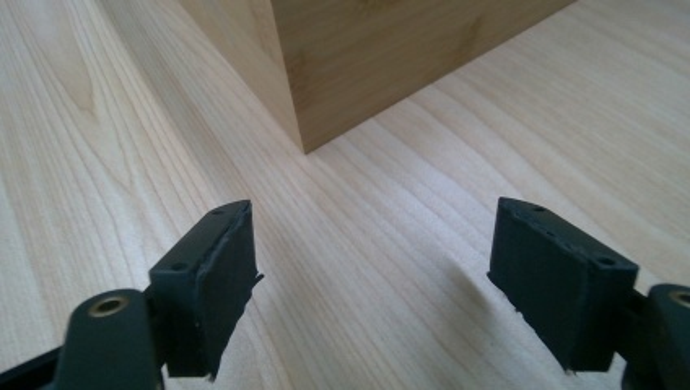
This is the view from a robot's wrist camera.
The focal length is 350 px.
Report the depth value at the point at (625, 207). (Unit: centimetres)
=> 12.2 cm
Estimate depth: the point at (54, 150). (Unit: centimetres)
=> 14.4 cm
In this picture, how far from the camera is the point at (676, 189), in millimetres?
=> 125 mm
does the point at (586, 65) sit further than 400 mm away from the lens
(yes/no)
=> no
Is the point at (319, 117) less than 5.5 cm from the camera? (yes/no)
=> no
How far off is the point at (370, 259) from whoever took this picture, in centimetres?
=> 11.7 cm
